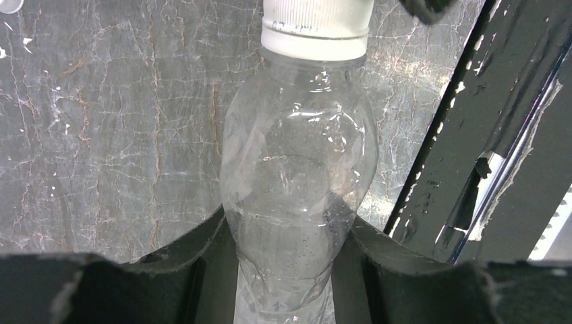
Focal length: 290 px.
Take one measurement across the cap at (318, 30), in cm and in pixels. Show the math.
Actual size ≈ 2.8 cm
Opposite edges: (262, 30), (367, 30)
Apparent size = 367 − 262 = 105 px
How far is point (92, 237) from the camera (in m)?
0.27
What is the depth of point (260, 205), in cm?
8.7
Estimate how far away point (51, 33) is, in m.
0.23
